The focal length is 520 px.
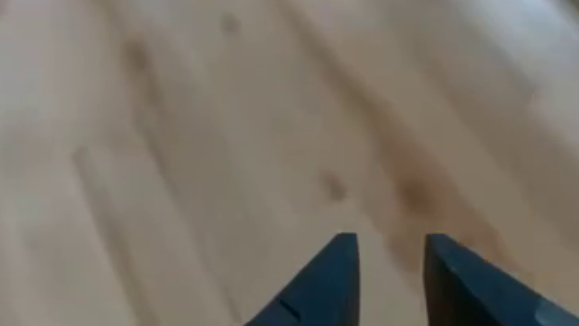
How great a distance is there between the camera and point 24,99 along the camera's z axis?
349 mm

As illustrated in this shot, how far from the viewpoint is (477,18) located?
0.35m

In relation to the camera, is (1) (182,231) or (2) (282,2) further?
(2) (282,2)

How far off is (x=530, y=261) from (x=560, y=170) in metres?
0.06

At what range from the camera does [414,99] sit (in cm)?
32.5

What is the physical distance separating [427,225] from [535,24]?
0.18 metres

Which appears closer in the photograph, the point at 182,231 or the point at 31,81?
the point at 182,231

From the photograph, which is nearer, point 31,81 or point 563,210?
point 563,210

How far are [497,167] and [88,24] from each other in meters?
0.29

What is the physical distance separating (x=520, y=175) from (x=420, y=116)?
71 mm

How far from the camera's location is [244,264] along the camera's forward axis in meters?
0.28

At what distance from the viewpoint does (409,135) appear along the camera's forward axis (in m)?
0.31

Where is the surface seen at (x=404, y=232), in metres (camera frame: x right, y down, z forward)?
(0.065, 0.039, 0.283)

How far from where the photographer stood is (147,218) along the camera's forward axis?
11.86 inches

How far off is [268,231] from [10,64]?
21.2cm

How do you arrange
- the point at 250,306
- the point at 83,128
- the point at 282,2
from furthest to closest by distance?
the point at 282,2 → the point at 83,128 → the point at 250,306

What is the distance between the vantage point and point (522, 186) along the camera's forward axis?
28.9cm

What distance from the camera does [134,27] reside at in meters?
0.37

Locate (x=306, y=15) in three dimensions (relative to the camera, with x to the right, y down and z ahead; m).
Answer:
(0.013, -0.104, 0.367)

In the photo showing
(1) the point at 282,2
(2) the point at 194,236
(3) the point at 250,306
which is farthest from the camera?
(1) the point at 282,2

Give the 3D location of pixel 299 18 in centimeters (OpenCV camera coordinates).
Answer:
(0.9, -10.1, 36.5)

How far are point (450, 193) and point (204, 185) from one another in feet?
0.47

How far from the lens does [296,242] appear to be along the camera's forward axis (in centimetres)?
28.6
